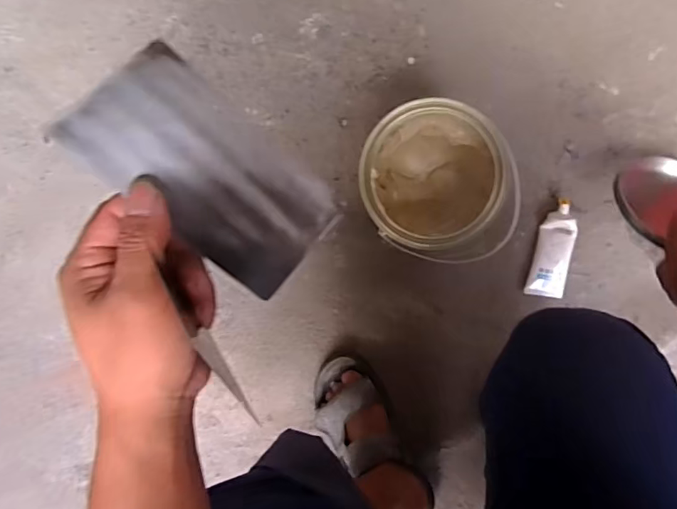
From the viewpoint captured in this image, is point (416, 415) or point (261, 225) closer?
point (261, 225)

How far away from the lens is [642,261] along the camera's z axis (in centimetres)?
66.9

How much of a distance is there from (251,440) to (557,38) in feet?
2.351

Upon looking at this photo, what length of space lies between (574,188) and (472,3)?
0.916ft

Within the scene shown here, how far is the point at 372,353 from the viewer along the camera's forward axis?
2.461ft

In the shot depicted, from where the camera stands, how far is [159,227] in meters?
0.279

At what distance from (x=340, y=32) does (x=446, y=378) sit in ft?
1.641

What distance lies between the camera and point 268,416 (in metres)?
0.788

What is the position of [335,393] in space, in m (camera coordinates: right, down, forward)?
(-0.002, 0.200, 0.734)

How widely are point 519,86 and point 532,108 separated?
33 millimetres

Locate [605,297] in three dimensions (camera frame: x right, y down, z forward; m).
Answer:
(0.365, 0.060, 0.683)

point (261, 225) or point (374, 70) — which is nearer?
point (261, 225)

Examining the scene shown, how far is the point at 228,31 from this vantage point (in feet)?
2.540

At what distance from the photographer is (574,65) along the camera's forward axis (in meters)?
0.685

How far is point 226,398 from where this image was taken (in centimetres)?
79.7

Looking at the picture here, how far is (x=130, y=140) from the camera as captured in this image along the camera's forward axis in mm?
289

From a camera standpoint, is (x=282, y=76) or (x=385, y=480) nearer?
(x=385, y=480)

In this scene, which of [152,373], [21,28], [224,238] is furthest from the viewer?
[21,28]

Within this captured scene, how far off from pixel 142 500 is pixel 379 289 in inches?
19.99

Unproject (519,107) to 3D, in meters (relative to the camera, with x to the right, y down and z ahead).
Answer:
(0.244, -0.194, 0.699)

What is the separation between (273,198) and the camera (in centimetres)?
30.2

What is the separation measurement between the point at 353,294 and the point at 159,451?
0.491 m

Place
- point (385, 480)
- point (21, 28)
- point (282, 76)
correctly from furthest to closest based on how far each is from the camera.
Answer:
point (21, 28), point (282, 76), point (385, 480)
